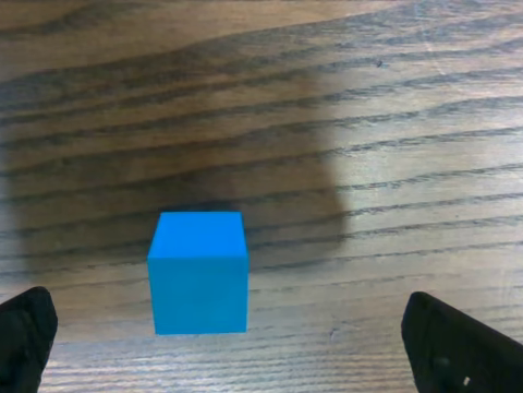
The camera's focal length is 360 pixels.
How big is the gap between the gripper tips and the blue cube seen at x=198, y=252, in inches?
The gap from the gripper tips to the blue cube seen at x=198, y=252 is around 0.8 in.
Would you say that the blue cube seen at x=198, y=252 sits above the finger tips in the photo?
Yes.
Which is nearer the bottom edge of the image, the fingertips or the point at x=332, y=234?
The fingertips are nearer the bottom of the image than the point at x=332, y=234.
